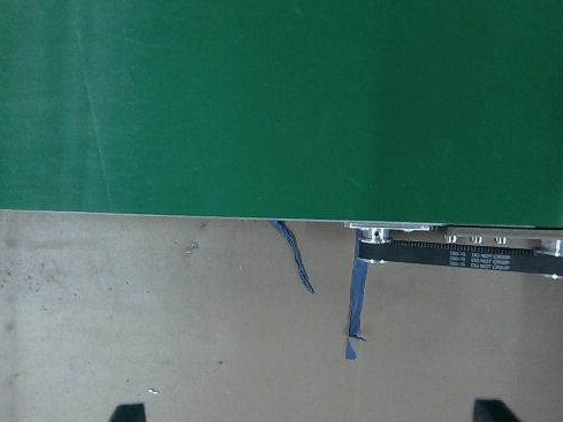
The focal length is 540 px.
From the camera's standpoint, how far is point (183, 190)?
29.9 cm

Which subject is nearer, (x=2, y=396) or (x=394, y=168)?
(x=394, y=168)

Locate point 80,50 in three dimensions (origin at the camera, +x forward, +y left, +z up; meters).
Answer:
(0.294, 0.111, 0.089)

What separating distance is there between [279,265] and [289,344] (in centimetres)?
5.8

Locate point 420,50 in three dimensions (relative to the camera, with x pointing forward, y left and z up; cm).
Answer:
(29.5, -7.6, 8.8)

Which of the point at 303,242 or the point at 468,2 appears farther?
the point at 303,242

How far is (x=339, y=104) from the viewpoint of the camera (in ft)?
0.975

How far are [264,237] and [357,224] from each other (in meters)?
0.090

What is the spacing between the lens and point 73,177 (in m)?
0.298

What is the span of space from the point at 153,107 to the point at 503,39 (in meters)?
0.194

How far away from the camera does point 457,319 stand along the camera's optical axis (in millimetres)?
379

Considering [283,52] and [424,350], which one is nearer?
[283,52]

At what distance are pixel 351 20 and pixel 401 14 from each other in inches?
1.05

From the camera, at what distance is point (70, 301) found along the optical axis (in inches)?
14.76

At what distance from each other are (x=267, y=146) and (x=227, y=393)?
19.0 centimetres

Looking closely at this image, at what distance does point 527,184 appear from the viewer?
0.985ft

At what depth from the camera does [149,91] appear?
0.296 m

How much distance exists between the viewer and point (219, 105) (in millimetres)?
297

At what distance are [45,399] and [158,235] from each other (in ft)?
0.483

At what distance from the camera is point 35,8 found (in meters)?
0.291

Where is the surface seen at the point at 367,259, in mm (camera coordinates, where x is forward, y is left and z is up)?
(331, -53, -30)
